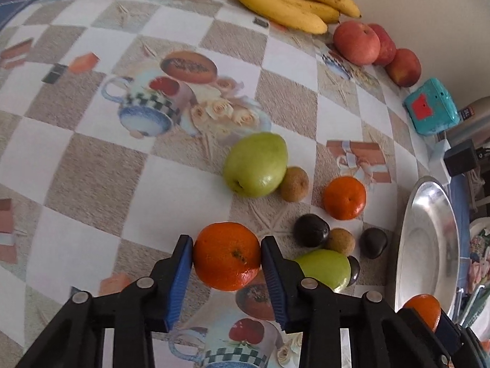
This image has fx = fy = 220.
If this photo were rotated 90 degrees counterclockwise, would the green fruit at column 328, row 266 end up below or above the big orange at column 227, row 250?
A: below
B: above
=> B: above
After turning the printed photo 360 degrees, which side of the big orange at column 227, row 250 is the green fruit at column 328, row 266 on, left or right?
A: right
B: left
=> A: right
